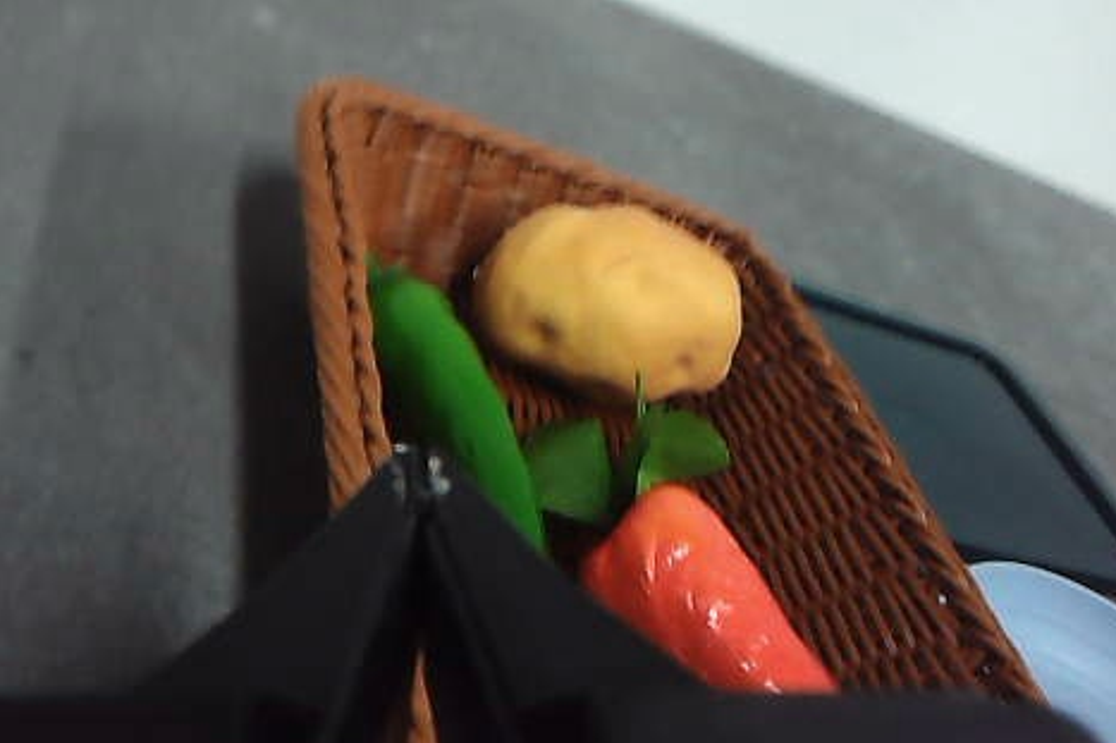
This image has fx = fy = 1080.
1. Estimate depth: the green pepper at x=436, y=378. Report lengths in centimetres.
Roughly 29.8 centimetres
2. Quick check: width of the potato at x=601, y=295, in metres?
Roughly 0.087 metres
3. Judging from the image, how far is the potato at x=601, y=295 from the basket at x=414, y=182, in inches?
Roughly 3.2 inches
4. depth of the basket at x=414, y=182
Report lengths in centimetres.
Roughly 37.7 centimetres
